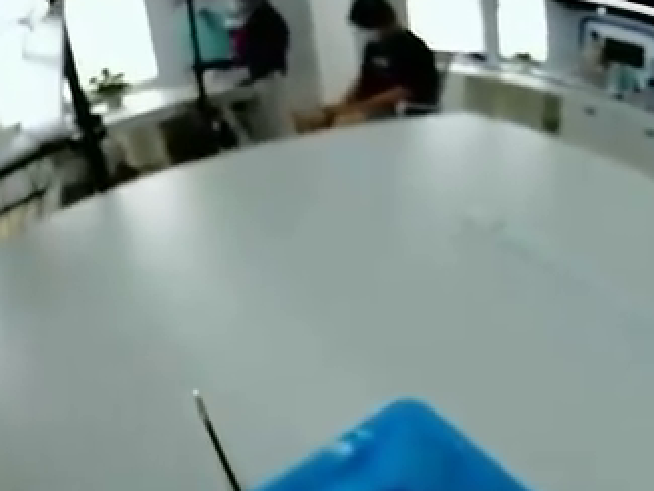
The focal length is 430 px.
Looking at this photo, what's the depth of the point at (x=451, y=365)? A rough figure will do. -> 0.25 m
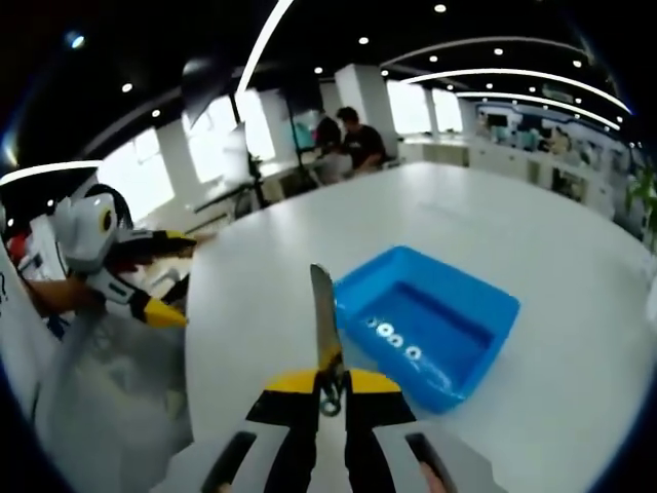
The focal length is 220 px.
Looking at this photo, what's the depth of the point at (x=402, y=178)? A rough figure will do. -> 0.78 m
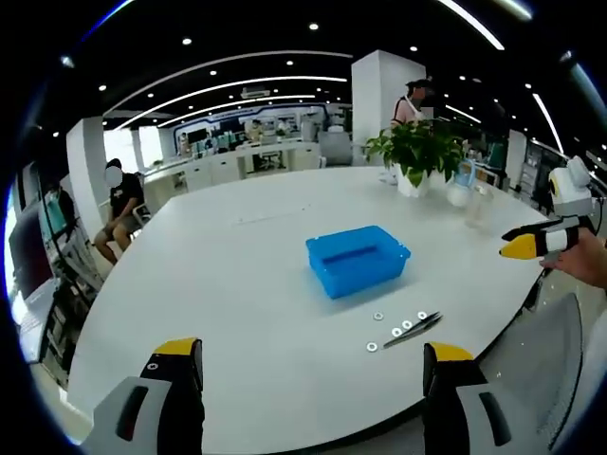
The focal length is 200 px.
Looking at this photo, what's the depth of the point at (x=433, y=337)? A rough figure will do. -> 0.25 m
